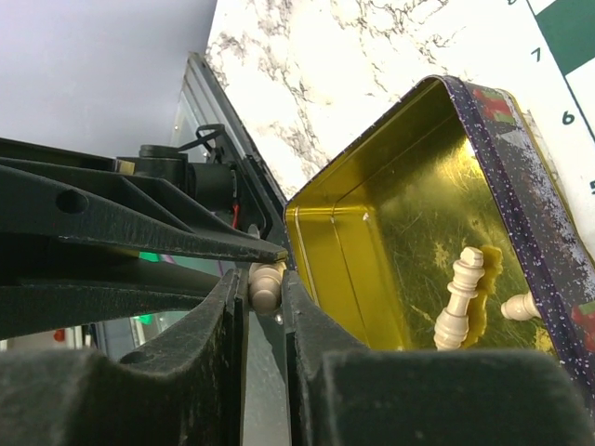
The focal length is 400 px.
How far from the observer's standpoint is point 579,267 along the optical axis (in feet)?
0.61

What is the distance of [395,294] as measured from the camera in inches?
11.62

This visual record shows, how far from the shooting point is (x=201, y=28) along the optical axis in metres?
0.64

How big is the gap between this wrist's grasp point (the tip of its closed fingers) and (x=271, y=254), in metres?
0.01

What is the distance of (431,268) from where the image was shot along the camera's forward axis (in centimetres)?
26.7

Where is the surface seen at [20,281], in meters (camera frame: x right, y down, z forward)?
(-0.092, 0.019, 0.129)

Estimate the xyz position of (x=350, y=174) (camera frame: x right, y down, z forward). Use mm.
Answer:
(38, -35, 295)

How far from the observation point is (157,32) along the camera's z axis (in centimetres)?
61.8

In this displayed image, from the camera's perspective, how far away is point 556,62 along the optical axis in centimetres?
20.3

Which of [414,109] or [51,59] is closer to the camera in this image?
[414,109]

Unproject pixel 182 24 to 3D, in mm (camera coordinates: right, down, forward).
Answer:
(-181, -312, 626)

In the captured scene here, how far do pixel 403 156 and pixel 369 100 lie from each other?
0.06 metres

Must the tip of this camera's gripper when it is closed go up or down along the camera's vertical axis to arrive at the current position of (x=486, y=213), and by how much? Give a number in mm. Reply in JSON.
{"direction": "up", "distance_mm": 25}

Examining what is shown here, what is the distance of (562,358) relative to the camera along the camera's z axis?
0.15 meters

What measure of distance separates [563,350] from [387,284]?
0.15 meters

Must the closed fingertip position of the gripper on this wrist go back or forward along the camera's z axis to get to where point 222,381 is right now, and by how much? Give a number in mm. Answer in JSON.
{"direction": "back", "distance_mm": 72}

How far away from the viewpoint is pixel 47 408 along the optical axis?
30mm

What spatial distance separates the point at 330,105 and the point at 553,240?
22.5 centimetres

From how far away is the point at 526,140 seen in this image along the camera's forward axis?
0.683 feet

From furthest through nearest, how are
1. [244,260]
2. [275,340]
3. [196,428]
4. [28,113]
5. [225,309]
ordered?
[28,113] → [275,340] → [244,260] → [225,309] → [196,428]

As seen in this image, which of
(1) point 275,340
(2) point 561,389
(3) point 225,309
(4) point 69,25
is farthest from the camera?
(4) point 69,25

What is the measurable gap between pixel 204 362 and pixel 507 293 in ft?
0.68

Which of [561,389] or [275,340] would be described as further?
[275,340]

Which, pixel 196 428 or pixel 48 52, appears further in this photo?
pixel 48 52

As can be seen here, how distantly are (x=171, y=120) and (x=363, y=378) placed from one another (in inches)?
30.41

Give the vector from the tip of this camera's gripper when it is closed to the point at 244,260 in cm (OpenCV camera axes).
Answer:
(-0.9, -0.5, 0.6)
